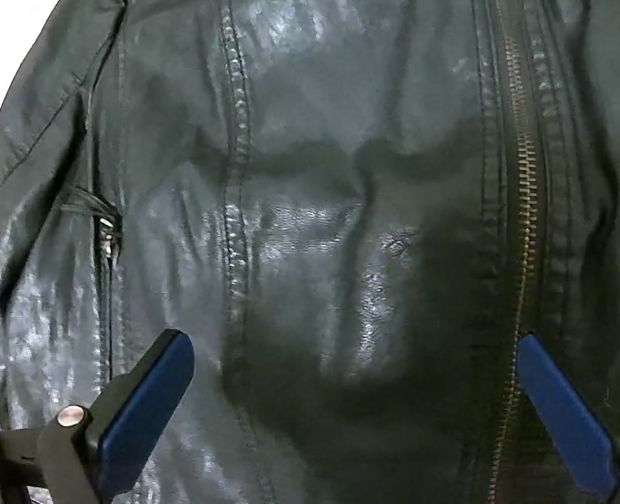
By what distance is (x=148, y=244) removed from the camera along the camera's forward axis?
0.200m

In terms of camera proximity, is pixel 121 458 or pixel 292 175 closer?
pixel 121 458

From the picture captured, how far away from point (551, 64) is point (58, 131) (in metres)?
0.310

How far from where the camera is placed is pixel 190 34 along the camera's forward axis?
213mm

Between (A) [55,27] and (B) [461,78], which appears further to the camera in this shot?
(A) [55,27]

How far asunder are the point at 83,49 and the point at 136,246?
16.9 centimetres

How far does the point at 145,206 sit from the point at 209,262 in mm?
54

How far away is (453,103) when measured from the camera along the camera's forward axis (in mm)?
166

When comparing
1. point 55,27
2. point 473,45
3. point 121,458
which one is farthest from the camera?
point 55,27

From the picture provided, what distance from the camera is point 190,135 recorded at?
0.668ft

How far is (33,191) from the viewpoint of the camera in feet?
0.729

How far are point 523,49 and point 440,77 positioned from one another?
1.91 inches

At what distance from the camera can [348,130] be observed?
180 mm

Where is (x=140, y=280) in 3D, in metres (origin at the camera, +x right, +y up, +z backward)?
(-0.092, -0.017, -0.199)

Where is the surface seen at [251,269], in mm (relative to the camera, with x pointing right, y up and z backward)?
(-27, -8, -180)

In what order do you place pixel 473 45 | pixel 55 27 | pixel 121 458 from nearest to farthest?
1. pixel 121 458
2. pixel 473 45
3. pixel 55 27

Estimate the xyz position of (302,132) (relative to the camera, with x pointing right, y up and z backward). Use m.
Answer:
(-0.004, 0.059, -0.187)

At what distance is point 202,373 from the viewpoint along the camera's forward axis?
18.0cm

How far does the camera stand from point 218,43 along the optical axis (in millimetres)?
207

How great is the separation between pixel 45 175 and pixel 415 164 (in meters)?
0.240

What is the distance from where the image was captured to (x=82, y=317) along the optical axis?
20.8 centimetres

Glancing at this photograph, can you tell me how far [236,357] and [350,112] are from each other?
0.129 metres
